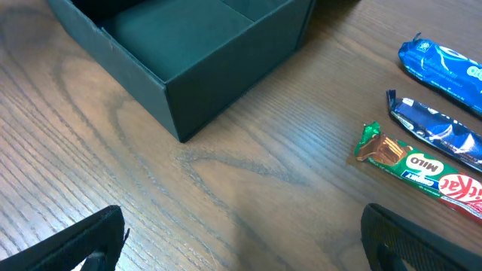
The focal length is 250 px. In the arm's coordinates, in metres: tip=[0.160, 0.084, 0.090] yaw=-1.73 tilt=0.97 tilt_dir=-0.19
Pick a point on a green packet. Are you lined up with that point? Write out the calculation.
Green packet: at (409, 164)
Spot straight below the gripper: (231, 250)
Gap right in the image ≈ 0.148 m
Gap up in the image ≈ 0.065 m
Image right, in the arm's axes = (cos(yaw), sin(yaw)) = (cos(-1.73), sin(-1.73)) = (-0.159, -0.987)
Image up, in the arm's axes = (-sin(yaw), cos(yaw)) = (0.987, -0.159)
Move = gap right × image right + gap up × image up = 0.148 × (-0.159, -0.987) + 0.065 × (0.987, -0.159) = (0.041, -0.156) m
Target = tip + move = (0.160, 0.084) + (0.041, -0.156) = (0.201, -0.072) m
Distance to move = √(0.041² + (-0.156)²) = 0.161 m
Lined up (within 0.02 m)? 0.161 ≥ 0.02, so no
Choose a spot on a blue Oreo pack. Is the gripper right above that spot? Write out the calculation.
Blue Oreo pack: at (440, 67)
Spot straight below the gripper: (231, 250)
Gap right in the image ≈ 0.205 m
Gap up in the image ≈ 0.166 m
Image right, in the arm's axes = (cos(yaw), sin(yaw)) = (cos(-1.73), sin(-1.73)) = (-0.159, -0.987)
Image up, in the arm's axes = (-sin(yaw), cos(yaw)) = (0.987, -0.159)
Move = gap right × image right + gap up × image up = 0.205 × (-0.159, -0.987) + 0.166 × (0.987, -0.159) = (0.131, -0.229) m
Target = tip + move = (0.160, 0.084) + (0.131, -0.229) = (0.291, -0.145) m
Distance to move = √(0.131² + (-0.229)²) = 0.264 m
Lined up (within 0.02 m)? 0.264 ≥ 0.02, so no
